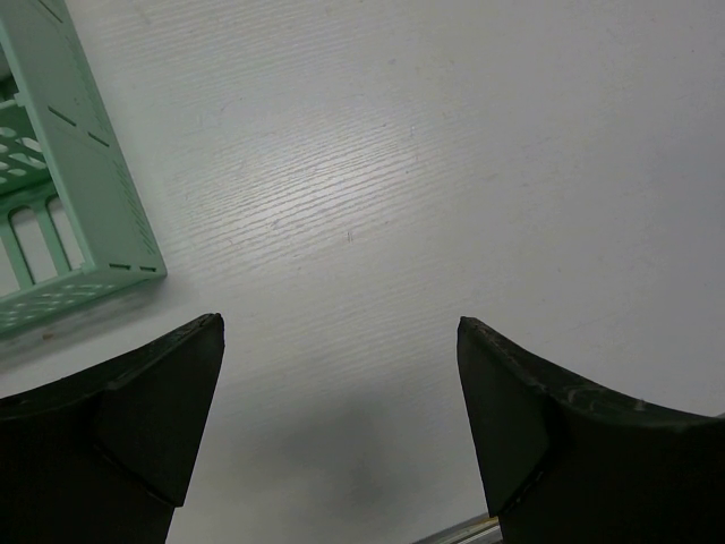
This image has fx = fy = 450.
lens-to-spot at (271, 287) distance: 11.3 inches
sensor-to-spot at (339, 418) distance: 11.3 inches
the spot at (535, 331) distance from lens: 11.7 inches
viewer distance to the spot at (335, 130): 11.5 inches
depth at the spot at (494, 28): 11.9 inches
